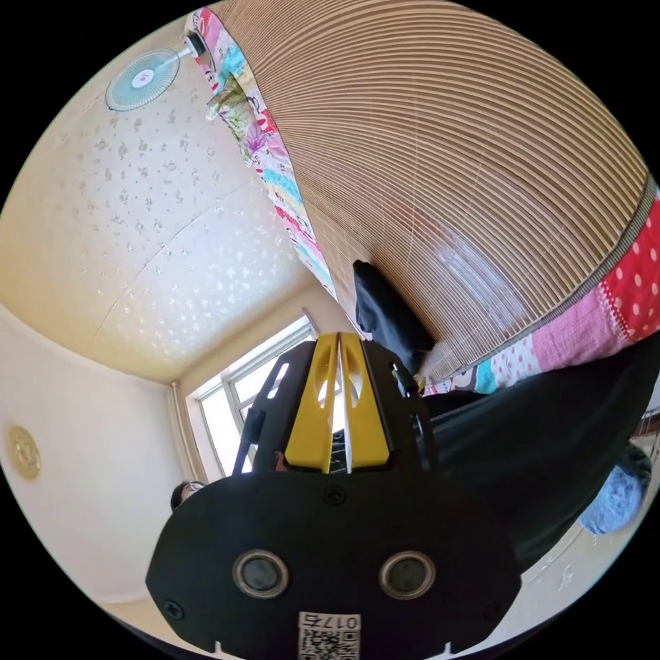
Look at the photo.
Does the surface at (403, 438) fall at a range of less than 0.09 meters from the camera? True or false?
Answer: True.
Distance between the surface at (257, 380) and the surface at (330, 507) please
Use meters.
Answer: 2.218
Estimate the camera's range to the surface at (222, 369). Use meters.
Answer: 1.929
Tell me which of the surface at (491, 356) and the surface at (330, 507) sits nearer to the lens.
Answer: surface at (330, 507)
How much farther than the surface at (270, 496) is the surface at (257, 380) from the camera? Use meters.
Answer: 2.011
